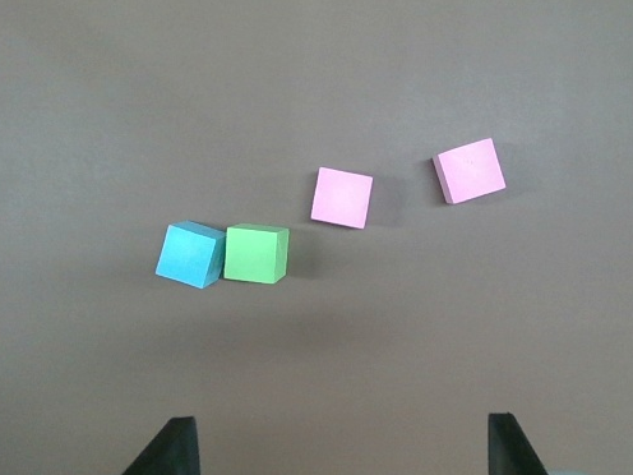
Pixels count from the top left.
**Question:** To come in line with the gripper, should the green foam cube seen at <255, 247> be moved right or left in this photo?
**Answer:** right

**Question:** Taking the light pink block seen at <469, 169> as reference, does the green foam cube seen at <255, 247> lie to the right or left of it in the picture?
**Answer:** left

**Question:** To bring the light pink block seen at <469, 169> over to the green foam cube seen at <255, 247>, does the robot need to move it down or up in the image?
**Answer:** down

